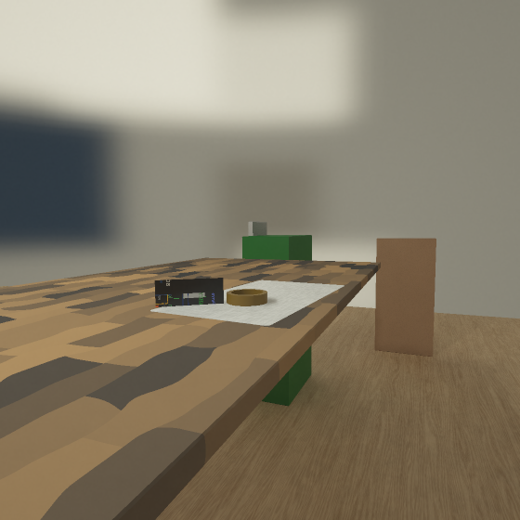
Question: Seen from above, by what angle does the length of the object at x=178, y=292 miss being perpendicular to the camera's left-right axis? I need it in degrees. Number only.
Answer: 76

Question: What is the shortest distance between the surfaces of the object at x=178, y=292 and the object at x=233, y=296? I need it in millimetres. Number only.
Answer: 8

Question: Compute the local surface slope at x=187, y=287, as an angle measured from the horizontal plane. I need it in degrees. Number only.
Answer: 90

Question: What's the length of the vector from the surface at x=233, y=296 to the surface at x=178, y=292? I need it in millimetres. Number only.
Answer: 125

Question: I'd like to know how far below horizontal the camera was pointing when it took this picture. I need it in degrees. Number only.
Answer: 5

